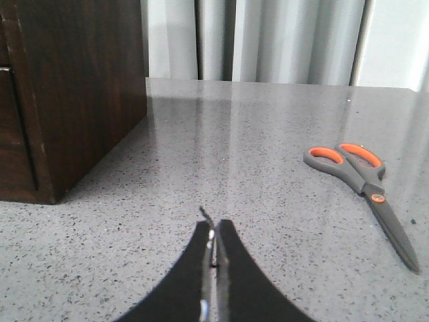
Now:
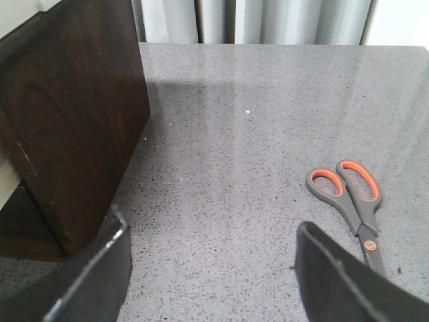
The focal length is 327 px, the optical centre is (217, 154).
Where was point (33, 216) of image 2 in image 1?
[11, 117]
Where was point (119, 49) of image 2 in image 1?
[125, 23]
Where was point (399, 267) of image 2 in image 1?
[412, 220]
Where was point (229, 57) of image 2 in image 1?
[226, 87]
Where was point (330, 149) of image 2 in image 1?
[327, 140]
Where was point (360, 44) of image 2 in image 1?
[350, 85]
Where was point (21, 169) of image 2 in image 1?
[11, 44]
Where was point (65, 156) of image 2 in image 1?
[57, 65]
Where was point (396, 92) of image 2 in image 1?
[388, 111]
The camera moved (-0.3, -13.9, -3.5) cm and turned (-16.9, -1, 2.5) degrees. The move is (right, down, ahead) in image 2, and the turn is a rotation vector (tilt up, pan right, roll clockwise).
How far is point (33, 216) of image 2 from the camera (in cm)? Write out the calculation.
Same point in image 1: (11, 117)
Lens distortion: small
With the camera's turn undone = (11, 117) rotated by (16.9, 1, -2.5) degrees = (0, 24)
Shift in y = 24 − 216 = -192 px
Pixels from centre = 24 − 154 = -130 px
Depth = (focal length × move down − pixels from centre × move ahead) / shift = (327 × (-13.9) − (-130) × (-3.5)) / (-192) = (-4545.3 − 455) / (-192) = -5000.3 / (-192) = 26.0 cm
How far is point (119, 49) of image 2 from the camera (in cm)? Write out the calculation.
Same point in image 1: (125, 23)
Lens distortion: small
With the camera's turn undone = (125, 23) rotated by (16.9, 1, -2.5) degrees = (106, -102)
Shift in y = -102 − 49 = -151 px
Pixels from centre = -102 − 154 = -256 px
Depth = (focal length × move down − pixels from centre × move ahead) / shift = (327 × (-13.9) − (-256) × (-3.5)) / (-151) = (-4545.3 − 896) / (-151) = -5441.3 / (-151) = 36.0 cm
